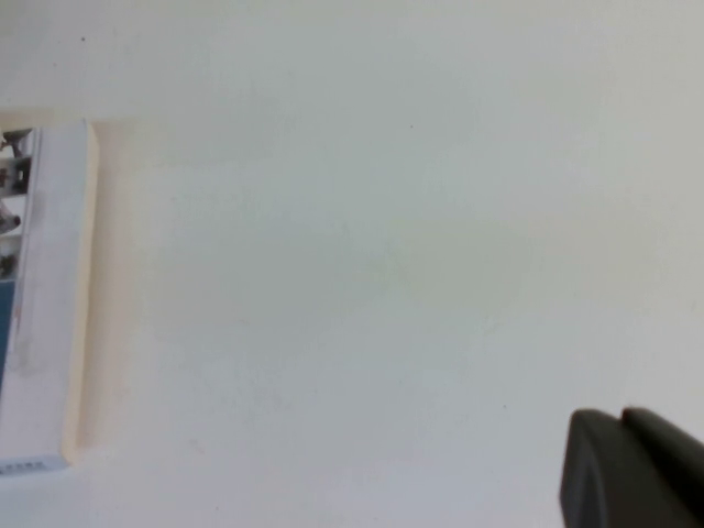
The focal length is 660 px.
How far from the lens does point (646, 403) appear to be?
1.076ft

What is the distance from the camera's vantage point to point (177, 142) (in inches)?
15.95

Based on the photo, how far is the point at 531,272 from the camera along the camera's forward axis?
358mm

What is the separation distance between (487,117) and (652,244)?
0.394ft

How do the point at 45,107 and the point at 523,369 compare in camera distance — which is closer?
the point at 523,369

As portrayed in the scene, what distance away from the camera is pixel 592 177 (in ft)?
1.260

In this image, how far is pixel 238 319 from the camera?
1.149 ft

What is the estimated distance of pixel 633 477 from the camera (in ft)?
0.294

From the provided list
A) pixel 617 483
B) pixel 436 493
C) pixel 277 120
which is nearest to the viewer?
pixel 617 483

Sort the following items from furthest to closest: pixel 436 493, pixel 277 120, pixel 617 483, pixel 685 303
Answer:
pixel 277 120, pixel 685 303, pixel 436 493, pixel 617 483

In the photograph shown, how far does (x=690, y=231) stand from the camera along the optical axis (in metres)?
0.369

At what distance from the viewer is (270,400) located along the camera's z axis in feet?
1.083

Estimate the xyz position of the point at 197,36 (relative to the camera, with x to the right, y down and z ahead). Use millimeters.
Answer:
(-97, -156, 444)

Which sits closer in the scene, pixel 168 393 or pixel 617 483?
pixel 617 483

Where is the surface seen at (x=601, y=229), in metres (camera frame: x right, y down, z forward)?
(0.143, -0.024, 0.369)

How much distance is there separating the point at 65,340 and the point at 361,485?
0.158 meters

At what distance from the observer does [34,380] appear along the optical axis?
316mm

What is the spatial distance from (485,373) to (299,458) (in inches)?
4.00

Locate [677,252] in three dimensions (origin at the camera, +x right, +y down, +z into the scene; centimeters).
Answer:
(18.2, -1.0, 36.3)

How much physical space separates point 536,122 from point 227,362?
0.231 m

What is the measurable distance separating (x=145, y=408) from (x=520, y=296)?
20.1cm

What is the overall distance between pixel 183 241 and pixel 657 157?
27.8 cm

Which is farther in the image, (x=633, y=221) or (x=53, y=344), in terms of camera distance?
(x=633, y=221)
